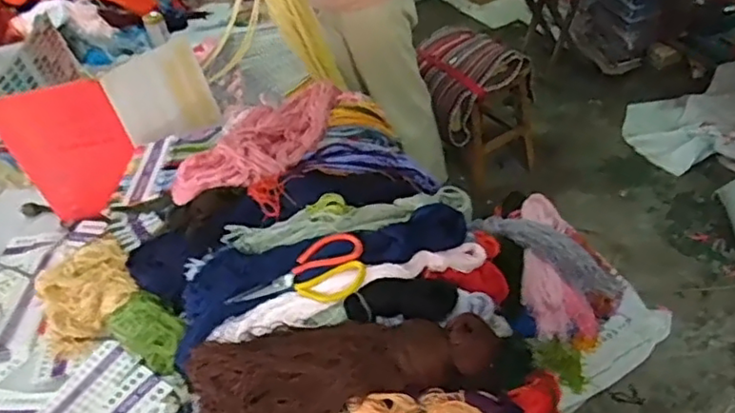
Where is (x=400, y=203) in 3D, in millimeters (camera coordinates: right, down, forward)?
(54, -5, 994)

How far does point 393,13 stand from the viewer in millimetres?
1683

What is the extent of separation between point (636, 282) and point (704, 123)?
0.64 m

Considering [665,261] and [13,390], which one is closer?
[13,390]

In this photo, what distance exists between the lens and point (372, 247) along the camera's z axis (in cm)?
90.4

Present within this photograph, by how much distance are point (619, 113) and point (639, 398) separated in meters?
1.35

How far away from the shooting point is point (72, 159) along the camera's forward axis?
138.1 centimetres

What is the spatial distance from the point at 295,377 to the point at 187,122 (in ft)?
2.63

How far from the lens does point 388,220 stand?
96.0 cm

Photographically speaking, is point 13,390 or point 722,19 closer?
point 13,390

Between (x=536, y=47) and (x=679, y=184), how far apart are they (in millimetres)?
1047

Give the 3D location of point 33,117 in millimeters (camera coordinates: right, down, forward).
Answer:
(-641, -170, 1328)

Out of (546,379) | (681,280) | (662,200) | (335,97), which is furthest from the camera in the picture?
(662,200)

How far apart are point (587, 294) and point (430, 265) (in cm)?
88.7

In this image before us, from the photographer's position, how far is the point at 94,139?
1.34 meters

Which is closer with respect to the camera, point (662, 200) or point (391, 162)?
point (391, 162)

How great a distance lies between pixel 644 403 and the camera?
1.43 m

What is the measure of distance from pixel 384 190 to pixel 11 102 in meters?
0.76

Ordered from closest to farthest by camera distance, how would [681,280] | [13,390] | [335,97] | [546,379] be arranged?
[546,379] → [13,390] → [335,97] → [681,280]

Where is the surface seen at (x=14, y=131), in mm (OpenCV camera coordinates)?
(-685, -144, 1347)

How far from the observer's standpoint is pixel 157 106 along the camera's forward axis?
1.40 metres

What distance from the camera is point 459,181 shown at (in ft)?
7.18

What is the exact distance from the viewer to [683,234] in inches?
69.58
